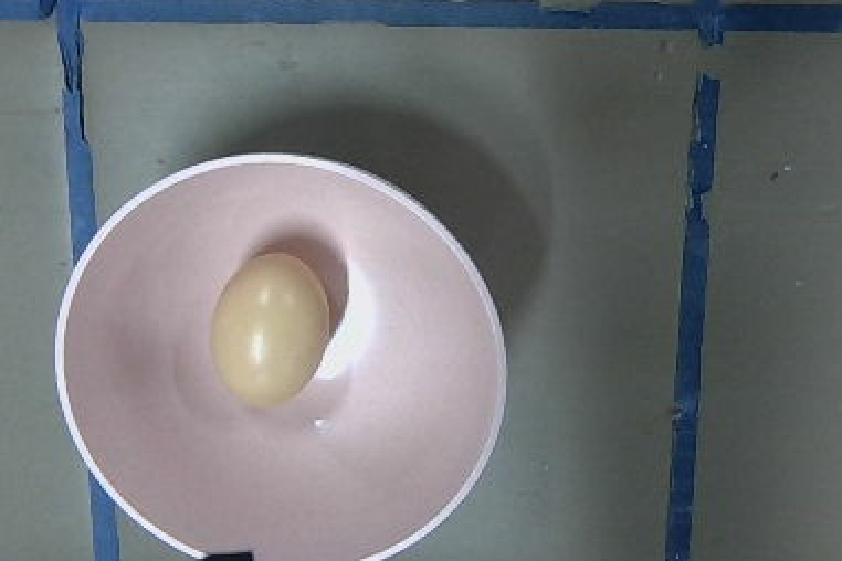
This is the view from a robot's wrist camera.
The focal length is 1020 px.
Query: how wide would u say the egg at (272, 305) is
In inches, please.
Result: I'd say 1.9 inches.
Query: How far does the camera sit from the egg at (272, 305)? In inches, please.
Result: Looks like 14.5 inches.
